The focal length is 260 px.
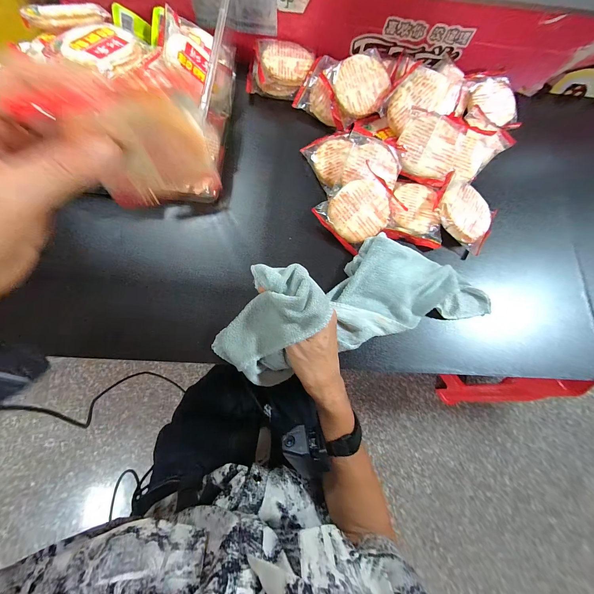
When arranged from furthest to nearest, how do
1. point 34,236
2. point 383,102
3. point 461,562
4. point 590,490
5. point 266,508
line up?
point 590,490 → point 461,562 → point 383,102 → point 266,508 → point 34,236

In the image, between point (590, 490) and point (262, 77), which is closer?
point (262, 77)

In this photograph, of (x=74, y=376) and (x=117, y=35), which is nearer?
(x=117, y=35)

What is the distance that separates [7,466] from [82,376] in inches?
12.99

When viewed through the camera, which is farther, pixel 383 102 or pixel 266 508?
pixel 383 102

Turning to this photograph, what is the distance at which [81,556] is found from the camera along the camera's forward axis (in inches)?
7.65

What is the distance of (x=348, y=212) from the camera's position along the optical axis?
342 millimetres

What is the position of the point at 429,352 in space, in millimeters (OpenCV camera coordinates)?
(443, 185, 858)

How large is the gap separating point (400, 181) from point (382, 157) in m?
0.050

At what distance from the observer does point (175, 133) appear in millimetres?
157

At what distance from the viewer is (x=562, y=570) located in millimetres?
941

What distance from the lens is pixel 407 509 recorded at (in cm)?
93.6

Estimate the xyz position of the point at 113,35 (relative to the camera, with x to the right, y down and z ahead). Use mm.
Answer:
(-219, -312, 304)

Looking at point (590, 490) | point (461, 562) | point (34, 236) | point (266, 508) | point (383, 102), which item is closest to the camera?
point (34, 236)

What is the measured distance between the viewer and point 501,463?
3.363 feet

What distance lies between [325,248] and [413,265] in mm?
120

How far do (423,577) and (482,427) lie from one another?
571 mm

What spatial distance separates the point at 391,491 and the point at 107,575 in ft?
3.424

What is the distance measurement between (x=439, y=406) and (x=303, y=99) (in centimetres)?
114.7

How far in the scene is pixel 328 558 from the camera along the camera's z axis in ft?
0.718

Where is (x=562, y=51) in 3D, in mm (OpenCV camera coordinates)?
(412, -381, 397)

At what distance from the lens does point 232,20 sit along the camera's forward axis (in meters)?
0.390

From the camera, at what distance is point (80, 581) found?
0.175m
